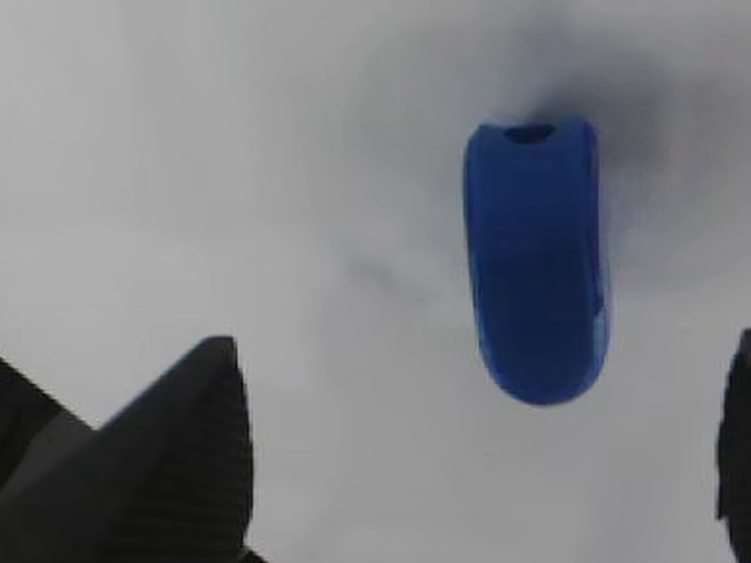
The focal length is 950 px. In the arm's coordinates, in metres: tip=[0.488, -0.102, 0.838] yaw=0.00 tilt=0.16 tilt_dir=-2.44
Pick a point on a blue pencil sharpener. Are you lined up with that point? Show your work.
Blue pencil sharpener: pixel (533, 259)
Going straight down, the gripper lands at: (491, 288)
Offset right in the picture ≈ 0.006 m
Offset up in the picture ≈ 0.004 m
Picture right, in the arm's axes = (cos(yaw), sin(yaw)) = (cos(0.00), sin(0.00)) = (1.000, 0.000)
Picture up, in the arm's axes = (-sin(yaw), cos(yaw)) = (0.000, 1.000)
Move = offset right × picture right + offset up × picture up = 0.006 × (1.000, 0.000) + 0.004 × (0.000, 1.000) = (0.006, 0.004) m
Goal = tip + move = (0.488, -0.102) + (0.006, 0.004) = (0.494, -0.098) m
Length of the move = √(0.006² + 0.004²) = 0.007 m
Lined up (within 0.02 m)? 0.007 < 0.02, so yes
